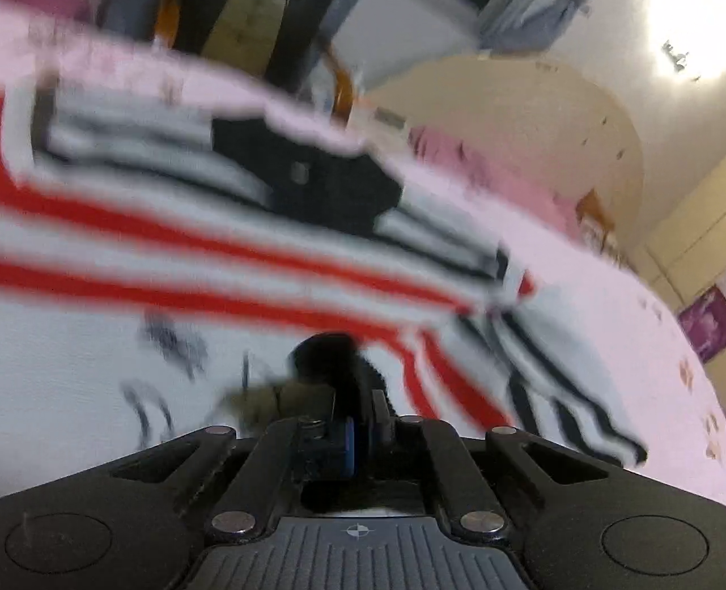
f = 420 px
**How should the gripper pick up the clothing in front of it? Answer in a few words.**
pinch a fold and lift gently

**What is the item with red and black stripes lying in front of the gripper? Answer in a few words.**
a striped shirt

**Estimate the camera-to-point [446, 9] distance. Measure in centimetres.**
About 135 cm.

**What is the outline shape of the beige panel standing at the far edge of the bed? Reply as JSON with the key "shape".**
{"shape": "rounded"}

